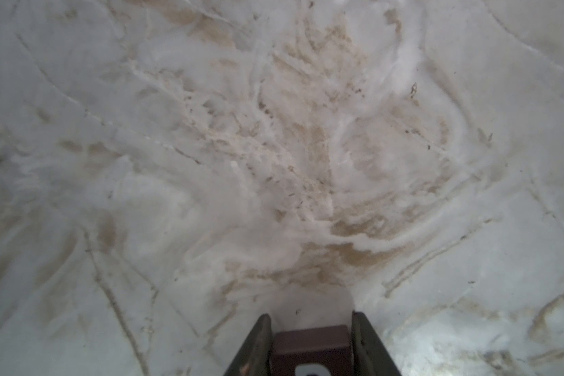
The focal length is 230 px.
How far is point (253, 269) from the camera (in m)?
0.098
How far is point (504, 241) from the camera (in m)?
0.097
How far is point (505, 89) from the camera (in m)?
0.099
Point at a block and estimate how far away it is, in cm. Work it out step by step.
Position in the image: (310, 354)
Endpoints: (269, 367), (352, 358)
Apparent span = sqrt((352 - 269)^2 + (367 - 358)^2) = 83 px
True span: about 2.9 cm
Distance = focal length * true span / apparent span = 230 * 2.9 / 83 = 8.0 cm
